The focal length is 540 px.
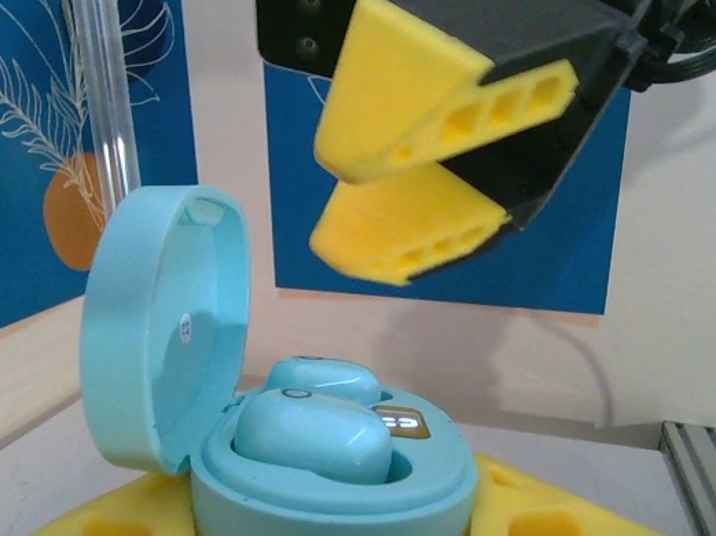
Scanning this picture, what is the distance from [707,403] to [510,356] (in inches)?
8.54

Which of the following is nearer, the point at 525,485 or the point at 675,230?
the point at 525,485

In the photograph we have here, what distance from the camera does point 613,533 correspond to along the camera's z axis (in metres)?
0.064

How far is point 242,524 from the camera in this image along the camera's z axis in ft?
0.191

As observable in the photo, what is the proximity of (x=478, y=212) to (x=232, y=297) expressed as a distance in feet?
0.329

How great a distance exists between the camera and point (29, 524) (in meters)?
0.467

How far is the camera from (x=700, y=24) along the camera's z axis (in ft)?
0.733

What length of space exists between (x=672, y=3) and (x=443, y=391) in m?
0.585

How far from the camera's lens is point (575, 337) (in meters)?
0.647

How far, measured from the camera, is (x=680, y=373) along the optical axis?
62.2cm

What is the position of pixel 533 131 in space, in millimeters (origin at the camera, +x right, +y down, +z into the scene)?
(55, -43, 173)

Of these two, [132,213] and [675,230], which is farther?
[675,230]

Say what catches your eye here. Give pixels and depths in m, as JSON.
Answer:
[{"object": "case", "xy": [327, 524], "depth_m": 0.056}]

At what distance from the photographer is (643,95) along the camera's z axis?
22.38 inches

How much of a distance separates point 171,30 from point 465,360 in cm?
57.5

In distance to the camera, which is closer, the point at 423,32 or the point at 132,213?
the point at 132,213

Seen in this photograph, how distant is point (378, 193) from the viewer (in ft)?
0.576

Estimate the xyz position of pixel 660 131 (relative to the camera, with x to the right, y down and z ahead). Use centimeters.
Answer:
(30.8, -13.9, 57.1)
